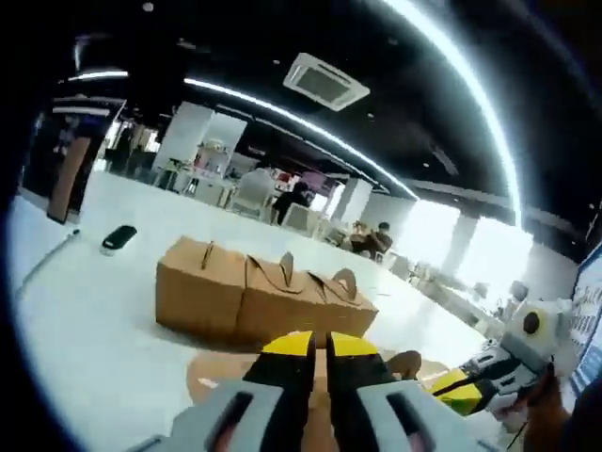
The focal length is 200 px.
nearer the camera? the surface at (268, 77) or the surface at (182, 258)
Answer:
the surface at (182, 258)
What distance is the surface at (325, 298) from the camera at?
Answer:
0.247 m
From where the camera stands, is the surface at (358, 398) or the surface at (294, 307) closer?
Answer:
the surface at (358, 398)
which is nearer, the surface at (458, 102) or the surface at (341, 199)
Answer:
the surface at (458, 102)
